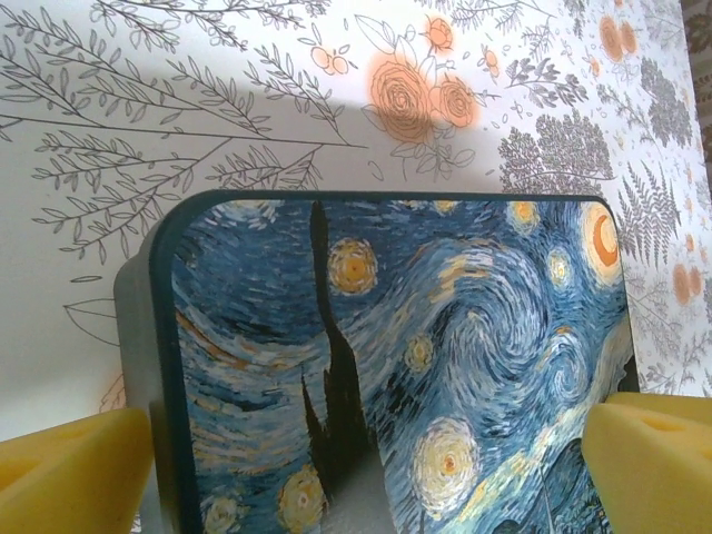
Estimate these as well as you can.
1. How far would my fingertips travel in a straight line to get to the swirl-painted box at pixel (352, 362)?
about 0.6 inches
